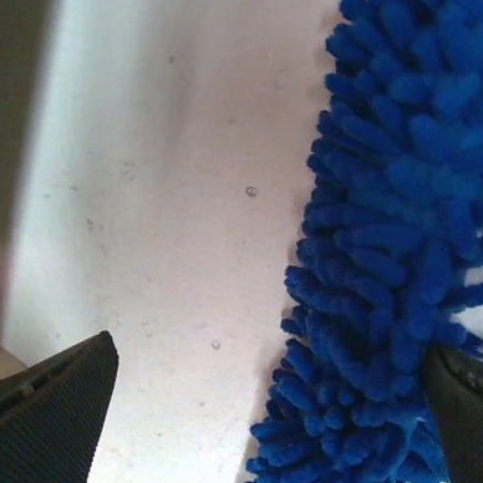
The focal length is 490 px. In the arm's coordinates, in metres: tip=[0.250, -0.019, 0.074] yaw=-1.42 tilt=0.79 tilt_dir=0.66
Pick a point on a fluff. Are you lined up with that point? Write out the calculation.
Fluff: at (426, 300)
Where the gripper would land if lowered vertically: (318, 319)
Gap right in the image: about 0.040 m
Gap up in the image: about 0.014 m
Image right, in the arm's axes = (cos(yaw), sin(yaw)) = (cos(-1.42), sin(-1.42)) = (0.150, -0.989)
Image up, in the arm's axes = (-sin(yaw), cos(yaw)) = (0.989, 0.150)
Move = gap right * image right + gap up * image up = 0.040 * (0.150, -0.989) + 0.014 * (0.989, 0.150) = (0.020, -0.037) m
Goal = tip + move = (0.250, -0.019) + (0.020, -0.037) = (0.270, -0.056) m
Length of the move = sqrt(0.020^2 + (-0.037)^2) = 0.042 m
Lined up (within 0.02 m)? 0.042 >= 0.02, so no
